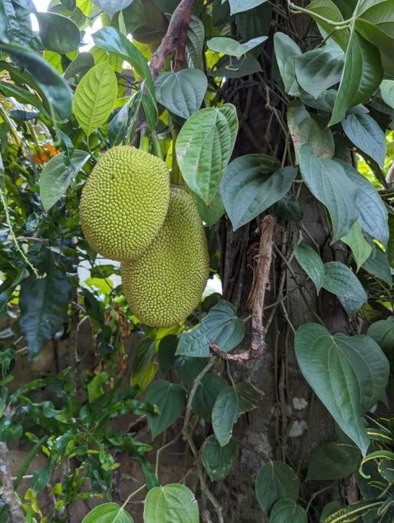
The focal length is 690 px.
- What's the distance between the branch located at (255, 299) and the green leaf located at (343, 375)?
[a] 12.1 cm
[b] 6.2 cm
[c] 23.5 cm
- [c] 23.5 cm
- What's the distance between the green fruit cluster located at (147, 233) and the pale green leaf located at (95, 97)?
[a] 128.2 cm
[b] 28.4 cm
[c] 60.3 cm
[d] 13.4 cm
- [b] 28.4 cm
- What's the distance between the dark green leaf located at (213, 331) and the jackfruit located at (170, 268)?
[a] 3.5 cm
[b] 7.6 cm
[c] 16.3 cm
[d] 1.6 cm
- [c] 16.3 cm
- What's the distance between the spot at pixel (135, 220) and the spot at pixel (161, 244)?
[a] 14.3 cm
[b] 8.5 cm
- [a] 14.3 cm
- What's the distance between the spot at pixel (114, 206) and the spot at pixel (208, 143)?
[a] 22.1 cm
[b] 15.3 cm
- [a] 22.1 cm
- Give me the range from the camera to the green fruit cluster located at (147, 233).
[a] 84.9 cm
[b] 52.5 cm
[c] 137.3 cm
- [c] 137.3 cm
